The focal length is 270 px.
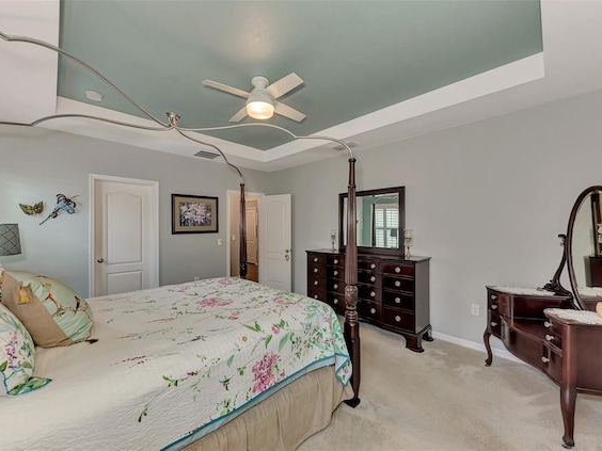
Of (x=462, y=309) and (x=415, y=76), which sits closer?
(x=415, y=76)

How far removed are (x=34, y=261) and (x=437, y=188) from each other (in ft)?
15.8

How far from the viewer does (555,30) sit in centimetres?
164

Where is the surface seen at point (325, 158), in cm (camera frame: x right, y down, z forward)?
(40, -114, 451)

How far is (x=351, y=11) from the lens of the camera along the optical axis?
5.67 feet

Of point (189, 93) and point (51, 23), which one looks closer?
point (51, 23)

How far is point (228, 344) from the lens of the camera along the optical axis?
140 centimetres

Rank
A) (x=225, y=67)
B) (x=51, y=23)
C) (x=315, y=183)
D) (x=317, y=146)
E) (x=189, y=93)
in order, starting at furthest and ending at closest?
1. (x=315, y=183)
2. (x=317, y=146)
3. (x=189, y=93)
4. (x=225, y=67)
5. (x=51, y=23)

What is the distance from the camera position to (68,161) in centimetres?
320

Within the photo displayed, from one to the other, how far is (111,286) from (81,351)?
9.14 ft

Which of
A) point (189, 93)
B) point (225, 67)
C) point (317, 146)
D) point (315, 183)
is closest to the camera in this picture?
point (225, 67)

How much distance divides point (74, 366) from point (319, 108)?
2.99 m

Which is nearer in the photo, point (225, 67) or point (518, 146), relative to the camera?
point (225, 67)

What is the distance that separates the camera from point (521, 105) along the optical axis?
8.66ft

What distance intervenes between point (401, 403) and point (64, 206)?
13.4 ft

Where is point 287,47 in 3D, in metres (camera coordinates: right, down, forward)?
(-0.11, -1.37, 2.04)

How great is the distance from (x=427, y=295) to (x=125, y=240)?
4142 millimetres

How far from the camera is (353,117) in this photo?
3.35 m

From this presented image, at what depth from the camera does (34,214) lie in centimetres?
295

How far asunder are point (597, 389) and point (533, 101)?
2.40 m

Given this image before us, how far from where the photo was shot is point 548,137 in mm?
2630

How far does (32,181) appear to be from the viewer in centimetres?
295

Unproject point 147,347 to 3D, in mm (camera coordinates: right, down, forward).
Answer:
(-773, 612, 1326)
